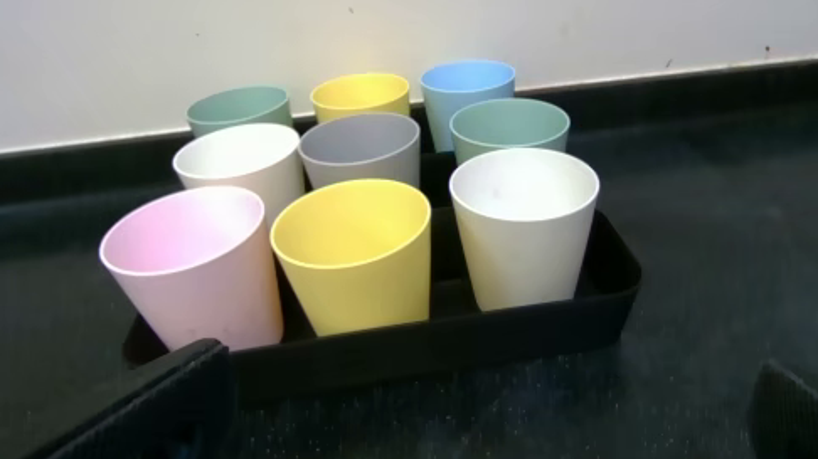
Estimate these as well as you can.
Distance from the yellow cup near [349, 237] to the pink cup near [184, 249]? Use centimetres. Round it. about 9 cm
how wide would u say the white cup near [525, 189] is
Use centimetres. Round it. about 6 cm
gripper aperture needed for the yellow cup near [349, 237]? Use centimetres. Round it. about 6 cm
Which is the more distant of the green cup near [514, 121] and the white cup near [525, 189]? the green cup
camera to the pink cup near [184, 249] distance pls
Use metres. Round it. about 0.28 m
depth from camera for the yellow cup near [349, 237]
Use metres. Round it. about 0.29 m
